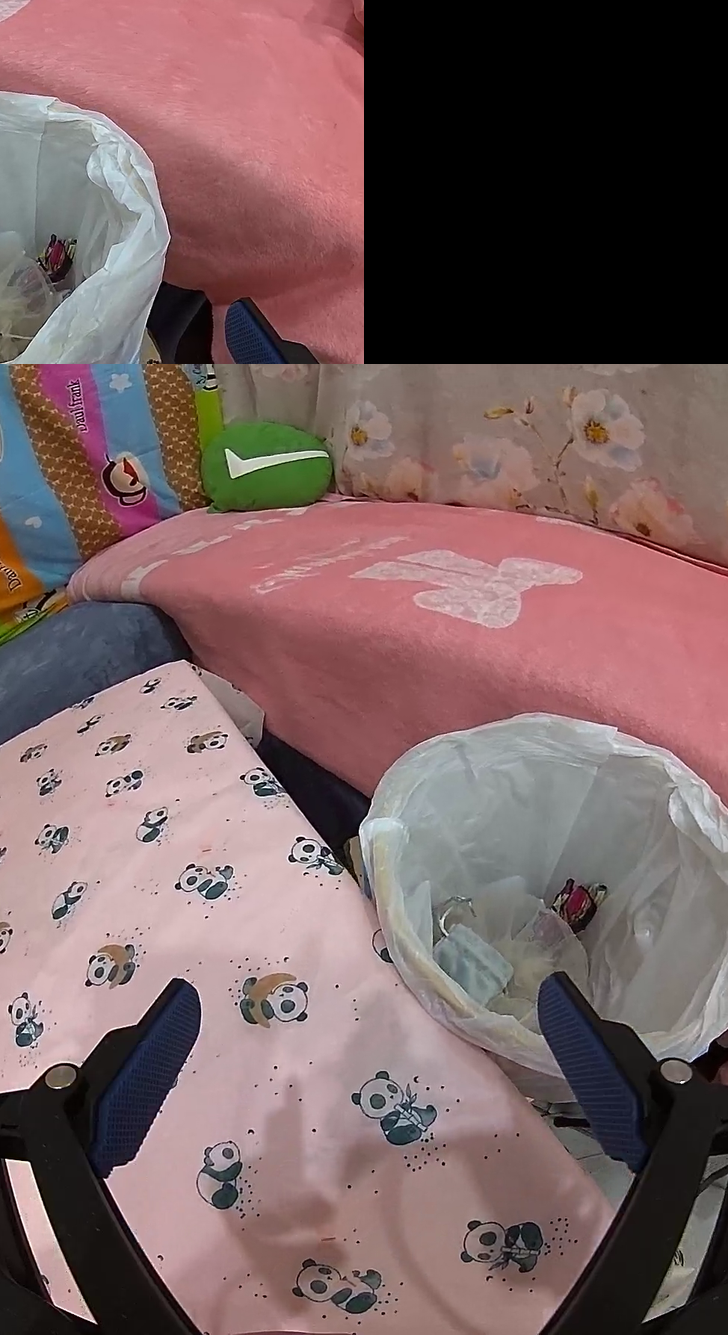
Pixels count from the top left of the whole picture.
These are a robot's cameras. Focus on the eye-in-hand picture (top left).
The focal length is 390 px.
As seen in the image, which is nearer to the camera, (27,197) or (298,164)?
(298,164)

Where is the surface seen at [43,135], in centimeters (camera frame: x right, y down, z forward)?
(-11.9, -4.2, 32.3)

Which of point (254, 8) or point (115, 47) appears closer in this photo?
point (115, 47)

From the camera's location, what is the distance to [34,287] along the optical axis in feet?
1.209

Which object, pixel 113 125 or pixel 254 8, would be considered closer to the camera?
pixel 113 125

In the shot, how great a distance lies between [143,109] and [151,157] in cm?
4.0

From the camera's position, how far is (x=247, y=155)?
0.304 meters

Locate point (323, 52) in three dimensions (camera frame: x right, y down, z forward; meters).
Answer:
(0.191, -0.162, 0.462)

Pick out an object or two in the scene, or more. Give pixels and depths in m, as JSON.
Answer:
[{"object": "pink blanket bed", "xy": [193, 90], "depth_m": 0.342}, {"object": "dark red wrapper", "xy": [58, 256], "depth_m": 0.397}, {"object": "white plastic bag", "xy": [118, 178], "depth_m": 0.271}]

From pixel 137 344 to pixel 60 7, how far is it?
1.263 feet

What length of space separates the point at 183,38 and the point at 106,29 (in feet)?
0.282

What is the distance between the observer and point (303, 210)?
0.962ft

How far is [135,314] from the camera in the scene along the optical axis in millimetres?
211

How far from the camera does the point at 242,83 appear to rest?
0.368m

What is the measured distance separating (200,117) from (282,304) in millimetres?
180

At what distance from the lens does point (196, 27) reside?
0.439 m

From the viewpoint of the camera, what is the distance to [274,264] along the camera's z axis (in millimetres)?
327

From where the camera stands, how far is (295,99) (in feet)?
1.208
